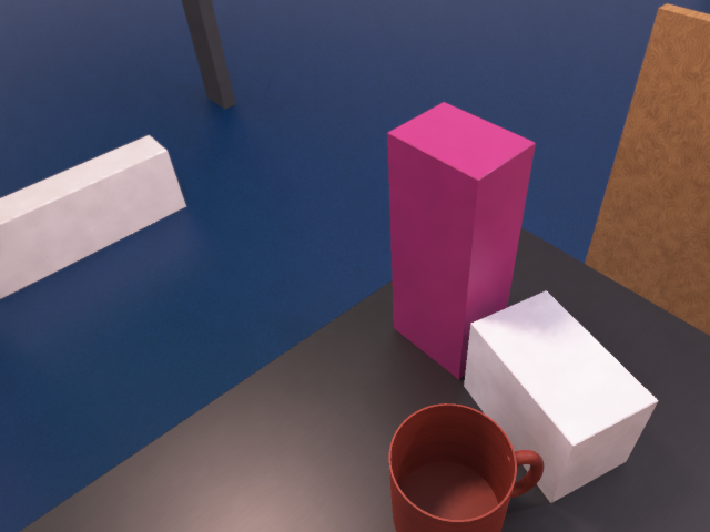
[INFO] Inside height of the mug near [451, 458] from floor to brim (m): 0.086
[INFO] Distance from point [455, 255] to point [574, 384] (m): 0.130
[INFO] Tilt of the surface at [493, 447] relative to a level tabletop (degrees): 90
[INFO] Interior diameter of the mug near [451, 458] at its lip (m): 0.084
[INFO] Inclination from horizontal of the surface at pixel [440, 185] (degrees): 90
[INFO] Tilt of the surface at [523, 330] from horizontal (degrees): 0
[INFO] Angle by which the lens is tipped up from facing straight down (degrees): 46
